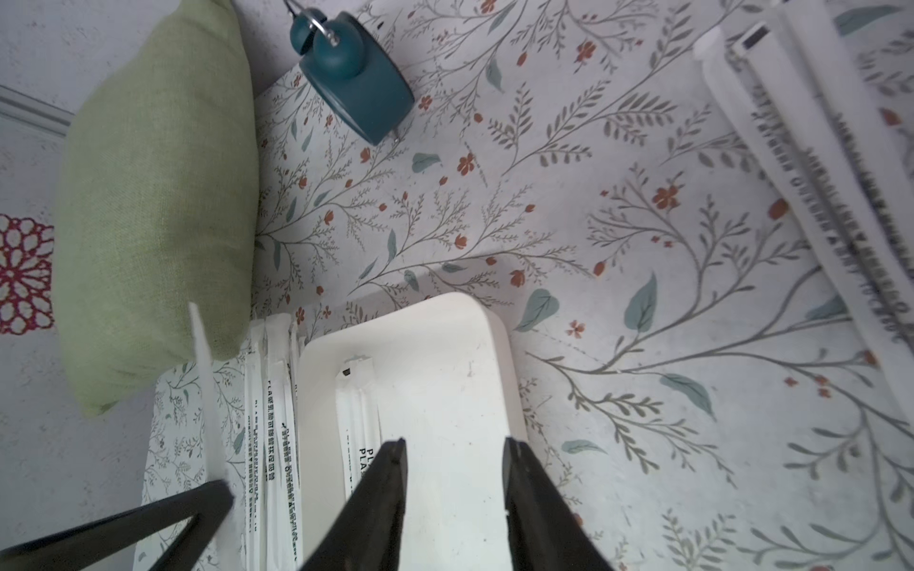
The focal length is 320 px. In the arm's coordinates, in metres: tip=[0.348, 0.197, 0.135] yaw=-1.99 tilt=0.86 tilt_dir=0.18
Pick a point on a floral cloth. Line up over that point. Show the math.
Floral cloth: pixel (566, 191)
Spot straight below the gripper: (565, 406)
Gap right in the picture ≈ 0.010 m
Gap up in the picture ≈ 0.130 m
Picture right, in the arm's axes = (cos(yaw), sin(yaw)) = (cos(-1.99), sin(-1.99)) = (-0.407, -0.913)
Picture up, in the arm's axes = (-sin(yaw), cos(yaw)) = (0.913, -0.407)
Move = gap right × picture right + gap up × picture up = 0.010 × (-0.407, -0.913) + 0.130 × (0.913, -0.407) = (0.115, -0.062) m
Target = tip + move = (0.348, 0.197) + (0.115, -0.062) = (0.463, 0.135) m
Length of the move = √(0.115² + (-0.062)²) = 0.131 m
Lined up already (within 0.02 m)? 0.131 ≥ 0.02, so no
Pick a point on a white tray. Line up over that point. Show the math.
White tray: pixel (436, 348)
Spot straight below the gripper: (565, 406)
Gap right in the picture ≈ -0.096 m
Gap up in the picture ≈ 0.033 m
Picture right, in the arm's axes = (cos(yaw), sin(yaw)) = (cos(-1.99), sin(-1.99)) = (-0.407, -0.913)
Picture up, in the arm's axes = (-sin(yaw), cos(yaw)) = (0.913, -0.407)
Move = gap right × picture right + gap up × picture up = -0.096 × (-0.407, -0.913) + 0.033 × (0.913, -0.407) = (0.069, 0.074) m
Target = tip + move = (0.348, 0.197) + (0.069, 0.074) = (0.417, 0.271) m
Length of the move = √(0.069² + 0.074²) = 0.101 m
Lined up already (within 0.02 m)? 0.101 ≥ 0.02, so no
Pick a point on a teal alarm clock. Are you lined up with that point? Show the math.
Teal alarm clock: pixel (347, 66)
Spot straight below the gripper: (565, 406)
Gap right in the picture ≈ -0.125 m
Gap up in the picture ≈ 0.227 m
Picture right, in the arm's axes = (cos(yaw), sin(yaw)) = (cos(-1.99), sin(-1.99)) = (-0.407, -0.913)
Picture up, in the arm's axes = (-sin(yaw), cos(yaw)) = (0.913, -0.407)
Move = gap right × picture right + gap up × picture up = -0.125 × (-0.407, -0.913) + 0.227 × (0.913, -0.407) = (0.258, 0.022) m
Target = tip + move = (0.348, 0.197) + (0.258, 0.022) = (0.606, 0.219) m
Length of the move = √(0.258² + 0.022²) = 0.259 m
Lined up (within 0.02 m)? 0.259 ≥ 0.02, so no
